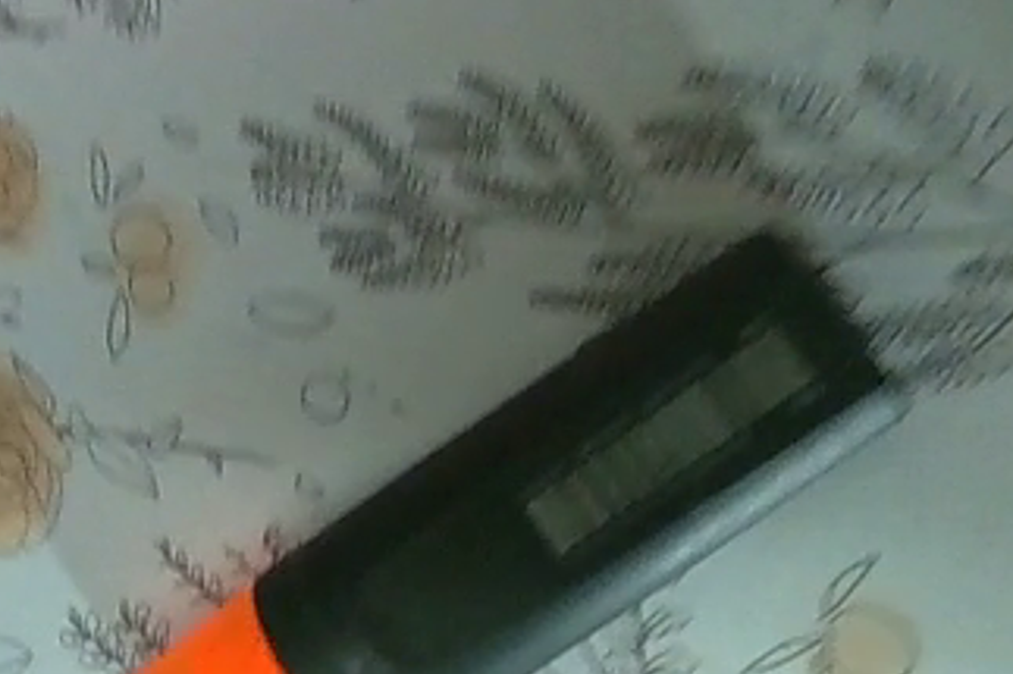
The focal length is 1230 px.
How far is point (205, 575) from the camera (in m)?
0.162
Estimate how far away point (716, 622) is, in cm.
13.9
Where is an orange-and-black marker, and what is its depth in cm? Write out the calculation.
Pixel: (490, 540)
Opposite edges: (417, 465), (553, 657)
Apparent span = √((553 − 417)² + (657 − 465)²) = 235 px
Actual span ≈ 2.6 cm
Depth = focal length × actual span / apparent span = 1230 × 2.6 / 235 = 13.6 cm
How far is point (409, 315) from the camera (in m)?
0.147
